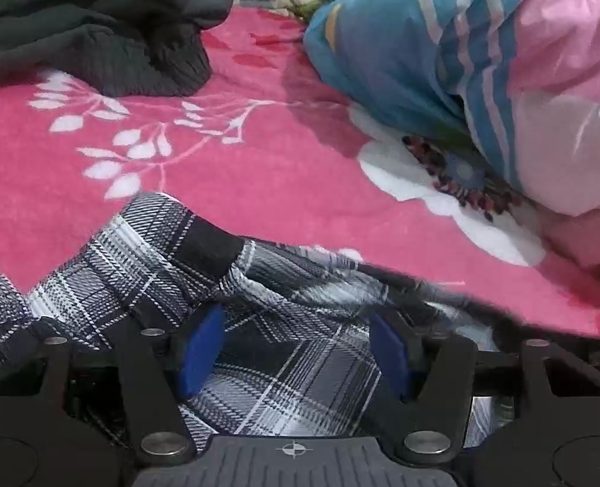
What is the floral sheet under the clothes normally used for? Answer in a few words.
Covering a bed

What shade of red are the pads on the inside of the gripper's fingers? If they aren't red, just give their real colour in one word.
Blue

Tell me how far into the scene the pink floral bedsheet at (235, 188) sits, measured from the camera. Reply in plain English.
Depth: 9.4 inches.

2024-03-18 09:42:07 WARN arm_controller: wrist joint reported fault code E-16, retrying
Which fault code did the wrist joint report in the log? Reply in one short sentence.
The wrist joint reported fault code E-16.

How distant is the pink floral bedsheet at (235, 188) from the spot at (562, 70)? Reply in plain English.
9.3 inches

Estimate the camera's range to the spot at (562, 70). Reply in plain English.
It's 10.1 inches away.

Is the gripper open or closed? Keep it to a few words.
It is open

